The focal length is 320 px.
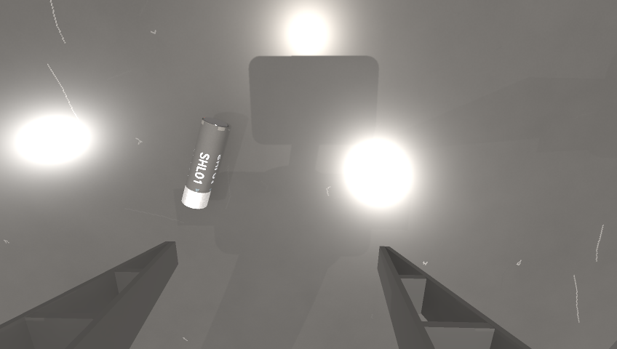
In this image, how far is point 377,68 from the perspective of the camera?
0.171 metres

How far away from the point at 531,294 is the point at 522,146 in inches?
4.08

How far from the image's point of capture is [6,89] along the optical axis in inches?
6.90

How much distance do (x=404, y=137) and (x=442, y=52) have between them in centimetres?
4.7

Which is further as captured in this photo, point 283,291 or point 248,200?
point 283,291

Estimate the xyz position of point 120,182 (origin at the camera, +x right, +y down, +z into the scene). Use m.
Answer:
(-0.111, 0.005, 0.192)

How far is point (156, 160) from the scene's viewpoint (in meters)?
0.187

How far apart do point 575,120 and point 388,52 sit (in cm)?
11.2

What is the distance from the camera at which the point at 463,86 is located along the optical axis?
0.570 ft

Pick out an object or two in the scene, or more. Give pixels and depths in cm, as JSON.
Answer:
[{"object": "battery", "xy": [204, 163], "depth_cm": 17.3}]

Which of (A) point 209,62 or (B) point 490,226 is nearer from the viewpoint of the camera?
(A) point 209,62

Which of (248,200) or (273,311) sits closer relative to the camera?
(248,200)

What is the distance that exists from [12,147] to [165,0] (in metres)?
0.124

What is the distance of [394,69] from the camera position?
17.1 cm

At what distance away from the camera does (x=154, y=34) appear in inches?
6.56

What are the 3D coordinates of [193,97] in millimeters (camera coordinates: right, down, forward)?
(-63, -42, 176)

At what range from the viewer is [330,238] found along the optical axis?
0.665ft

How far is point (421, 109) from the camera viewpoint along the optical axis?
17.8 cm
